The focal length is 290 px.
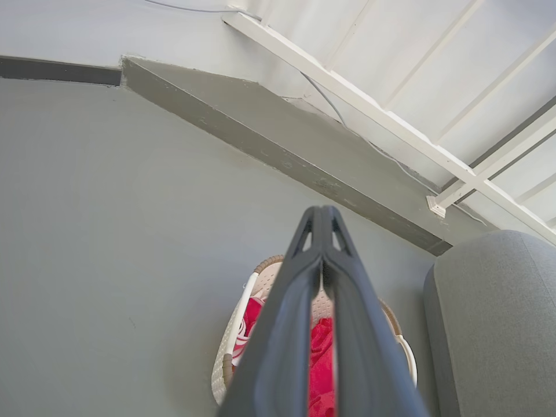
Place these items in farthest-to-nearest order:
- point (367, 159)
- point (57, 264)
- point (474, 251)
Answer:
point (367, 159) → point (474, 251) → point (57, 264)

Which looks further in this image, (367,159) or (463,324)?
(367,159)

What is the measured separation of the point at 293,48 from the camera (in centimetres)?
69.1

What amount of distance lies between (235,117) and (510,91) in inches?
34.43

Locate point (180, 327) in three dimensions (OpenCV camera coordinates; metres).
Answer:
(-0.151, 0.187, 0.469)

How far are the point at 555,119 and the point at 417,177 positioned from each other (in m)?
0.44

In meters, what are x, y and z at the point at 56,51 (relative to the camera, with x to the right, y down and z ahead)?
(-0.443, -0.314, 0.587)

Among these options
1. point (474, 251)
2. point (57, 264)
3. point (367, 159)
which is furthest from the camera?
point (367, 159)

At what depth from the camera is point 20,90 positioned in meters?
0.58

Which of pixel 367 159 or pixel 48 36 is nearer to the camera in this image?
pixel 48 36

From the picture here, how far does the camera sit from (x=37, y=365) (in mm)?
375

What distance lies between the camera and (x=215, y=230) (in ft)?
1.96

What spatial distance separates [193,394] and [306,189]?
0.54m

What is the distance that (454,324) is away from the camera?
55.1 centimetres

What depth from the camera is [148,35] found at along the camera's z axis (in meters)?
0.63

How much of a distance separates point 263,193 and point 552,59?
3.134 ft

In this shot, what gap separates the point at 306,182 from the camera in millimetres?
797

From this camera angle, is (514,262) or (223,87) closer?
(514,262)

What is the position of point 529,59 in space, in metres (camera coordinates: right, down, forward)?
(0.597, -0.355, 0.582)

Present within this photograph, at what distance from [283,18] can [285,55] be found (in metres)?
0.12

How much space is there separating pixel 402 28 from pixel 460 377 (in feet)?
2.99

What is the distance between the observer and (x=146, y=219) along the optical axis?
0.55 metres

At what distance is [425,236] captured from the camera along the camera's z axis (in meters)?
0.85
